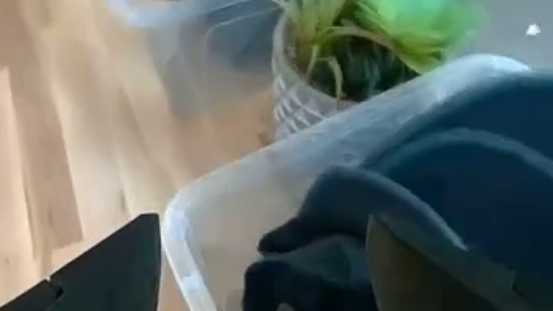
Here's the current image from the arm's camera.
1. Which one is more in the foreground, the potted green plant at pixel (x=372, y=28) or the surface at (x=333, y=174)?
The surface at (x=333, y=174).
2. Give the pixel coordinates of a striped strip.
Not visible.
